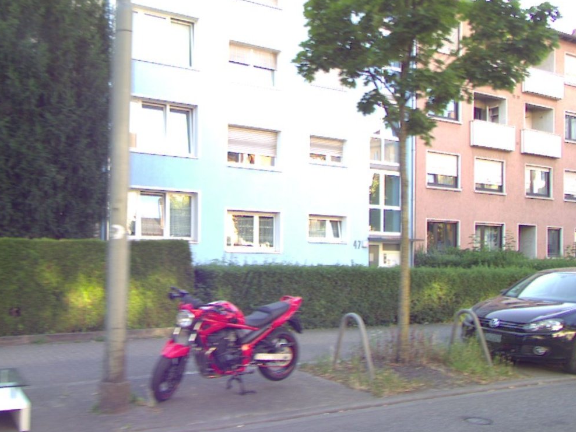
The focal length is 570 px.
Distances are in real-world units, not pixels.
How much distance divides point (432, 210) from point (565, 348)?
1700cm

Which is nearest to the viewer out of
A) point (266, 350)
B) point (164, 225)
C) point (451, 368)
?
point (266, 350)

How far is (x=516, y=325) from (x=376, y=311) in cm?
495

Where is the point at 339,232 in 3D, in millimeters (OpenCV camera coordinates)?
(1859, 626, 22486)

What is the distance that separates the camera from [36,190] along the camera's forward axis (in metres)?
10.4

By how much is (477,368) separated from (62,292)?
6541 mm

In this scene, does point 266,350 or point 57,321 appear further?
point 57,321

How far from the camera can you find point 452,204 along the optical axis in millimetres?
26325

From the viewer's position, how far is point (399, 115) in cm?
832

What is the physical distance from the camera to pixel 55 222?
1111 centimetres

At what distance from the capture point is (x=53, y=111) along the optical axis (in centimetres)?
1065

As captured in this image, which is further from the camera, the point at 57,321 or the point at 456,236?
the point at 456,236

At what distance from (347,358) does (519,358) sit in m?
3.15

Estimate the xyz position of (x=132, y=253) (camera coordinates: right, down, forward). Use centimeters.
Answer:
(-285, 65, 1012)

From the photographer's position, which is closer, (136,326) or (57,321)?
(57,321)

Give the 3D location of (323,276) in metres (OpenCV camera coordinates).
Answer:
(0.69, 1.23, 12.40)

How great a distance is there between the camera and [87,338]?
29.9ft

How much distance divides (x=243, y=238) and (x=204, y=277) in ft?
30.0

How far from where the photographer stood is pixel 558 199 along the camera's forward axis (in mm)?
30916

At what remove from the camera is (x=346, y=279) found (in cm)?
1276

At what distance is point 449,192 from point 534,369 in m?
18.1

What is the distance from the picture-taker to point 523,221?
2985cm

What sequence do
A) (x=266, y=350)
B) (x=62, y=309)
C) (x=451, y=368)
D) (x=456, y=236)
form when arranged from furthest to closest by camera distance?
(x=456, y=236), (x=62, y=309), (x=451, y=368), (x=266, y=350)
